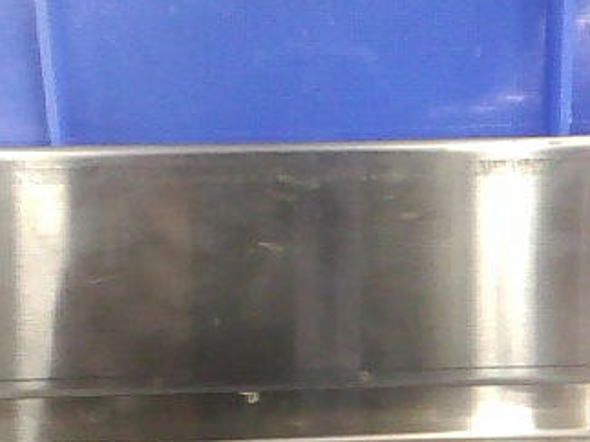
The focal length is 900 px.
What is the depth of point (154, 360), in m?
0.250
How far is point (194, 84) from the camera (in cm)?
24.6
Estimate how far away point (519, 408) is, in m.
0.287
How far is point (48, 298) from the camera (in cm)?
24.6
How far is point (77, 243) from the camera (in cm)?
24.1
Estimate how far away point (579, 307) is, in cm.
24.9
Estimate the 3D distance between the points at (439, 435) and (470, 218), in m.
0.081
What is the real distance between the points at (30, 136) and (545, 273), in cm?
14.7
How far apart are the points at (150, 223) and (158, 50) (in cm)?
4.7
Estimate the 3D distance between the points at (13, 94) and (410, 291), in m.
0.122
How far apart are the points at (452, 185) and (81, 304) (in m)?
0.106
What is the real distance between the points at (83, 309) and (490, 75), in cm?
12.9
